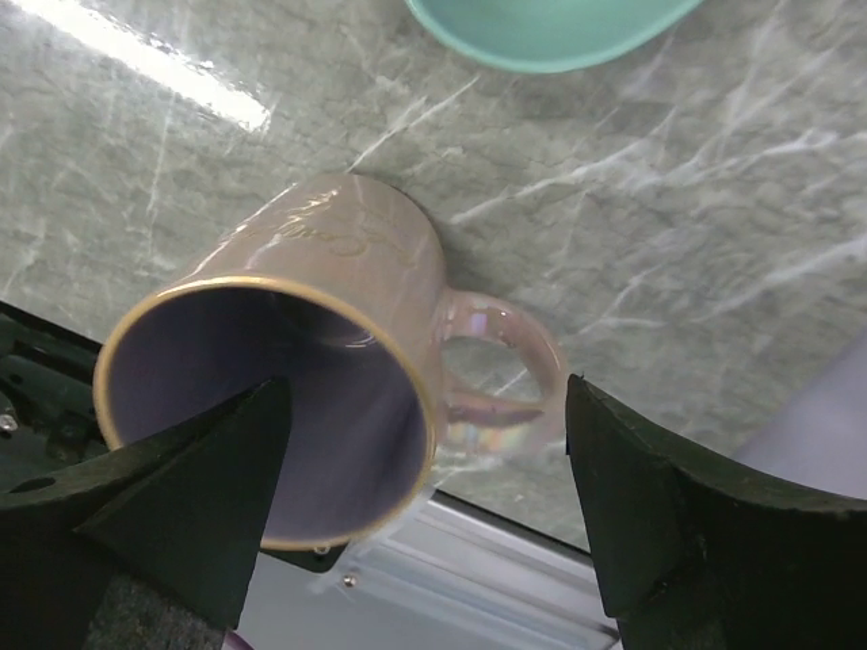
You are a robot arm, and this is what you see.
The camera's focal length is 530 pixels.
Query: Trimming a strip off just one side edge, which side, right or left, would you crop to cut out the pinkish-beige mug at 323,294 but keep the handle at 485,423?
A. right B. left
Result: B
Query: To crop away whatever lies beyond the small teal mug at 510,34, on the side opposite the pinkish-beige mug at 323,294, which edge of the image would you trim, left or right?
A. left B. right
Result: B
